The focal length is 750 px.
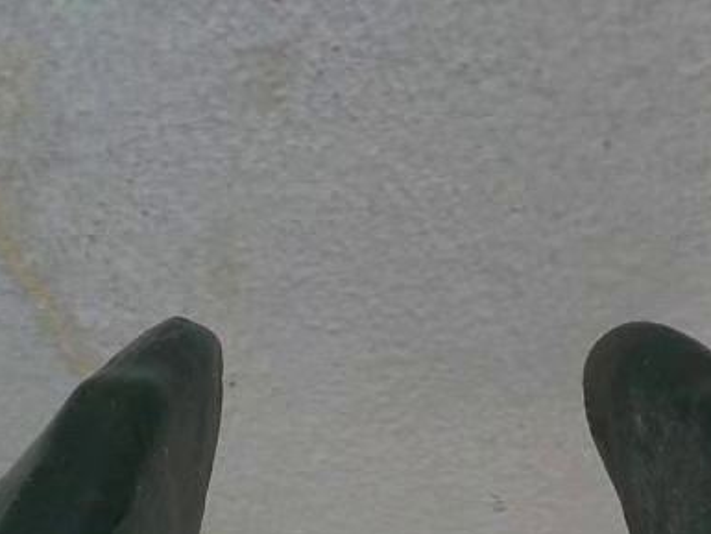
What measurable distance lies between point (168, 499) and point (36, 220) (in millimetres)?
76

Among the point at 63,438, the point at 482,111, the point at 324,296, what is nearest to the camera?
the point at 63,438

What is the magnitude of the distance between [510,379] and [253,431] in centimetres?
5.5

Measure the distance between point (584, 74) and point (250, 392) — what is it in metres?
0.087

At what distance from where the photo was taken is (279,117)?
4.63 inches

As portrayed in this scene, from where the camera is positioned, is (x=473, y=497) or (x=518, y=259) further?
(x=473, y=497)

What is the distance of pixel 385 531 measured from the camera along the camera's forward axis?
0.177m

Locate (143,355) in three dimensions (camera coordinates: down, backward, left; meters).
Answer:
(0.010, -0.084, 0.024)

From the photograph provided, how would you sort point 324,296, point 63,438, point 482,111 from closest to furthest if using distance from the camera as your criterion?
point 63,438, point 482,111, point 324,296

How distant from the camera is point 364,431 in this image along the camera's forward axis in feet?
0.515

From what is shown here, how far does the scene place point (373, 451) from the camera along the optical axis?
0.160 metres

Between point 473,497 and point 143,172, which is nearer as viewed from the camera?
point 143,172

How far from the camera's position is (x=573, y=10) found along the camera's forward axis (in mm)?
106

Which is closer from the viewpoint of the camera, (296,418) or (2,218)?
(2,218)

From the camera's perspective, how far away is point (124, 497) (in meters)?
0.062

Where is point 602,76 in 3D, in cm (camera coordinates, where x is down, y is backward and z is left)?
(-2.8, -11.1, -3.6)

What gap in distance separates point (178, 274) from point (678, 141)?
8.6cm

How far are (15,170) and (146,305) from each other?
33mm

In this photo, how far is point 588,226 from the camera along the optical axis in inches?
4.91

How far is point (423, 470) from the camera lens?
163 millimetres

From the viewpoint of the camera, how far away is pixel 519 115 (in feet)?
0.377

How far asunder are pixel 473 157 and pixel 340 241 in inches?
1.05

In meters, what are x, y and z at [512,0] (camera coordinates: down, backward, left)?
(-0.037, -0.106, -0.022)
